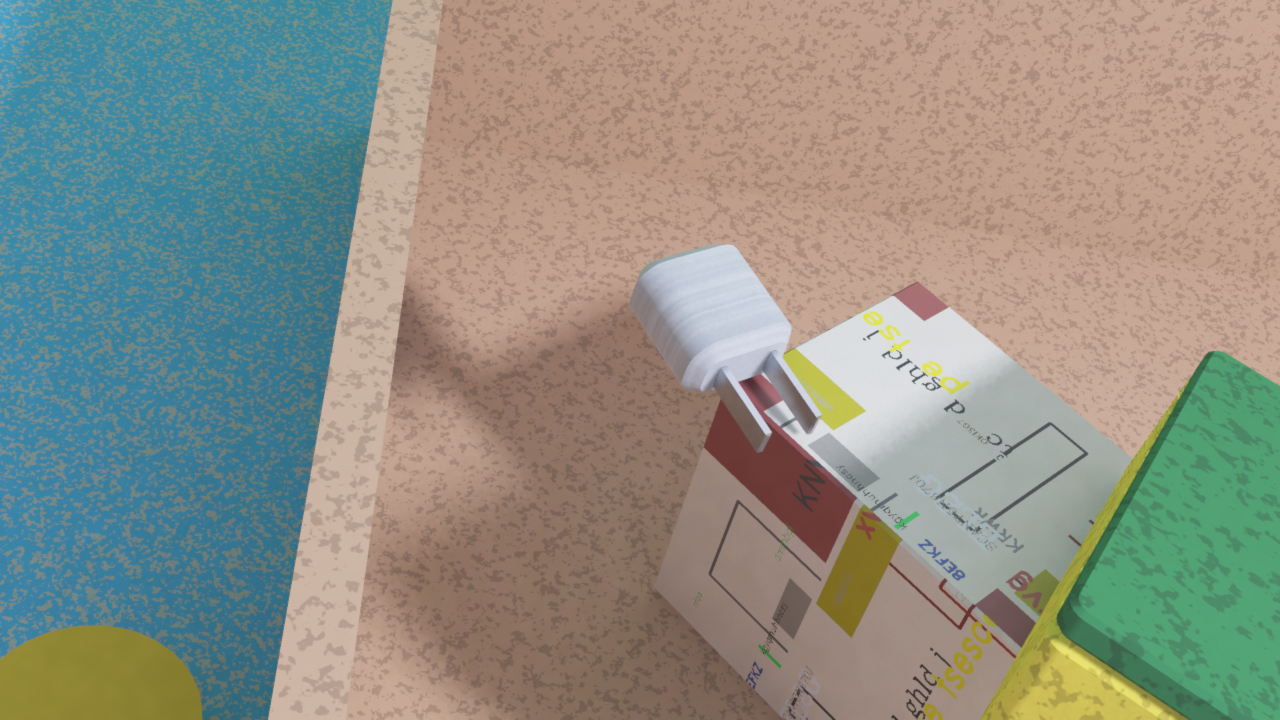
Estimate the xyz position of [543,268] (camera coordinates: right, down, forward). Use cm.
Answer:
(-2.7, -2.6, 48.4)

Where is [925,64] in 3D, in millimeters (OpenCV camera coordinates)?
(83, -85, 495)

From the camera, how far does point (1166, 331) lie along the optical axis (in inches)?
20.61

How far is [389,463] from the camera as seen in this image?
0.421 m

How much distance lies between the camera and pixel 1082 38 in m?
0.489

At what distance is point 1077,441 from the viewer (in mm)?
371

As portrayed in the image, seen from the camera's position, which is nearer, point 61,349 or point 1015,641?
point 1015,641

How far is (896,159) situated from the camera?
0.519 meters

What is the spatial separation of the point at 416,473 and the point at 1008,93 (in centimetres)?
21.1

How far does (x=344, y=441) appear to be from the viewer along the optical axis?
26.9 cm

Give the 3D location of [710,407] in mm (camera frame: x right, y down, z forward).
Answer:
(19, 13, 459)

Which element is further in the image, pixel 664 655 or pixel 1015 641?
pixel 664 655

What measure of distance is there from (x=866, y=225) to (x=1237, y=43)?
11.9cm

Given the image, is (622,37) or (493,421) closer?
(493,421)

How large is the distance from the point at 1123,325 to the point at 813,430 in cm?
20.5

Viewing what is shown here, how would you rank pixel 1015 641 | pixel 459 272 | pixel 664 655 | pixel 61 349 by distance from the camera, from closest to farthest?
pixel 1015 641, pixel 664 655, pixel 61 349, pixel 459 272

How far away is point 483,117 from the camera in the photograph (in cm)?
50.7

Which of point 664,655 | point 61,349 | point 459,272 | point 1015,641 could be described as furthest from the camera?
point 459,272

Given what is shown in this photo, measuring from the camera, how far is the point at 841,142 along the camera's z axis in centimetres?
51.5

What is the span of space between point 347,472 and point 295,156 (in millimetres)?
254

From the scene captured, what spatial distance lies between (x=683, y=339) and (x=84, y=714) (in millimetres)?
136

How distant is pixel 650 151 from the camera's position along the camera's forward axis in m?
0.516

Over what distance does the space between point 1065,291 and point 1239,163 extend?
0.213ft
